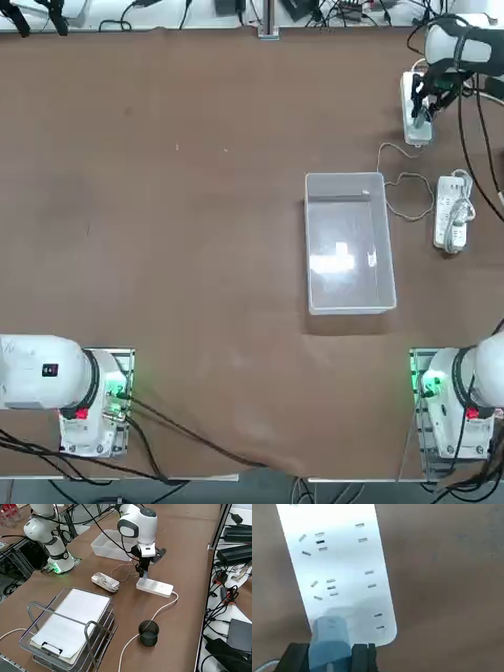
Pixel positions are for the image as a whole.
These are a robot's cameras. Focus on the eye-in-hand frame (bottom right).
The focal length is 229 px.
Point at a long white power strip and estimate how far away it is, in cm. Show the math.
Pixel: (332, 533)
Edges: (288, 548), (379, 530)
Size in the image = √((379 - 288)² + (548 - 530)²) = 93 px
Real size ≈ 8.1 cm
Distance from the camera = focal length · real size / size in the image = 229 · 8.1 / 93 = 19.9 cm
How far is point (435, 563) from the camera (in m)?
0.23
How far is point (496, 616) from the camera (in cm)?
24.3
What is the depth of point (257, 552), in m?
0.22
